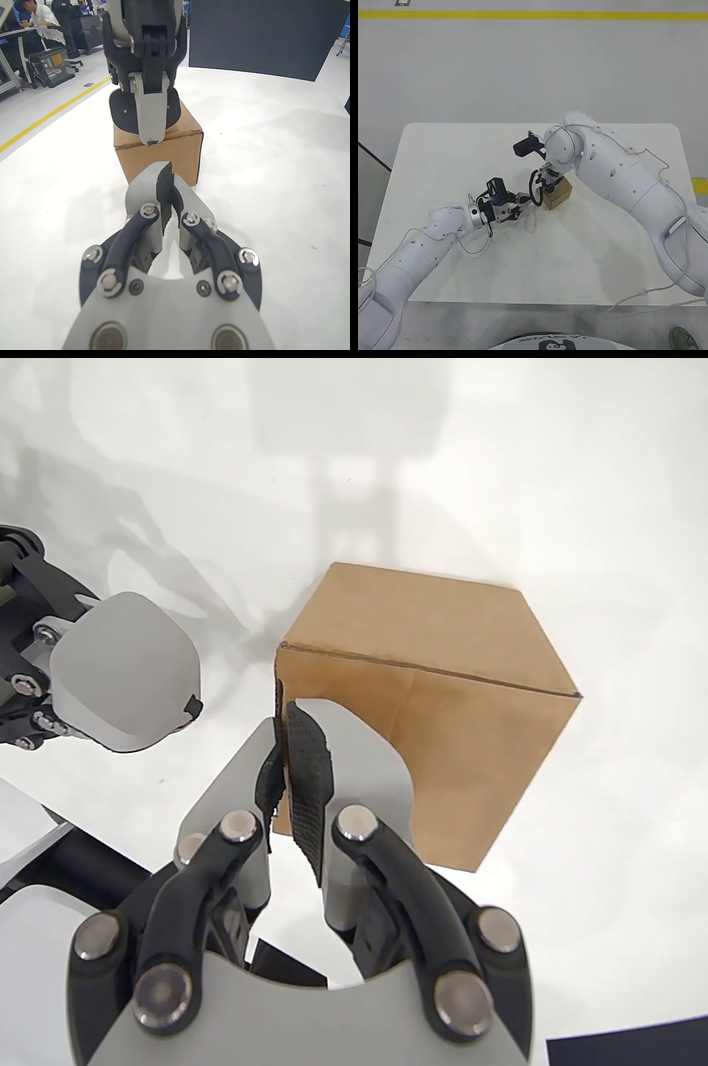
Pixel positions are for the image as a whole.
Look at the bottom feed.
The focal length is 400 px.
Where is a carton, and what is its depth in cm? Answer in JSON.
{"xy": [470, 736], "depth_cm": 12.2}
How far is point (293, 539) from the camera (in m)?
0.169
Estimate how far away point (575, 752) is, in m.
0.196
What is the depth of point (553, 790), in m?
0.213
